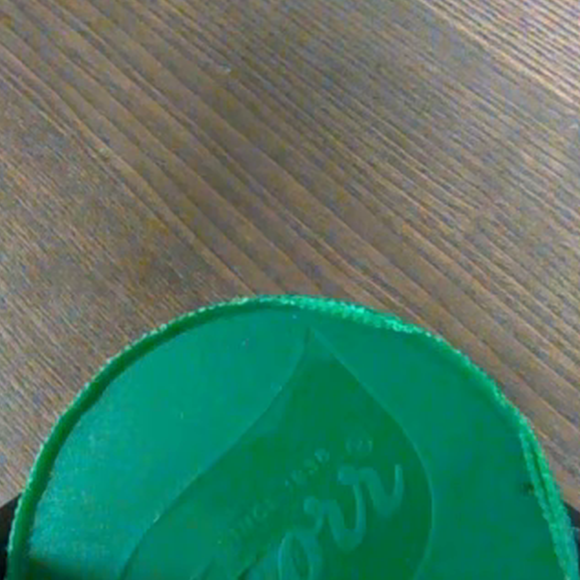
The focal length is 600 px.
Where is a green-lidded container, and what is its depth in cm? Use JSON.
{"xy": [291, 482], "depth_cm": 6.8}
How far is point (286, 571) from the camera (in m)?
0.066
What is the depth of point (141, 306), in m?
0.164
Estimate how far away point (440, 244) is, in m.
0.162
